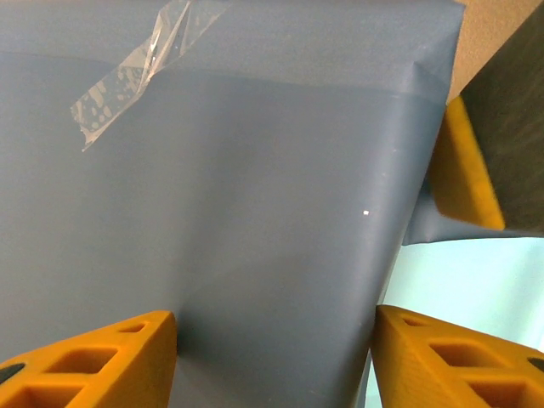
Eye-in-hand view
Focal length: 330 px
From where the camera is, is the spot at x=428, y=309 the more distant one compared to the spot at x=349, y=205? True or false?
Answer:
true
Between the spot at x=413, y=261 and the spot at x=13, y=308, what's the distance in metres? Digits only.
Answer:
0.151
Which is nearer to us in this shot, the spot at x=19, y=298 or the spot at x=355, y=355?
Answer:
spot at x=355, y=355
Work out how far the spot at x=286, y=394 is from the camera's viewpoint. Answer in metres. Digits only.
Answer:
0.078
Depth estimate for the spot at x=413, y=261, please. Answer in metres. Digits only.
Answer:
0.134
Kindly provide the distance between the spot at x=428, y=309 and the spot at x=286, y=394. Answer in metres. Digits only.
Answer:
0.081
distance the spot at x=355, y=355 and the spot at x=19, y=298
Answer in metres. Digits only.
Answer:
0.115
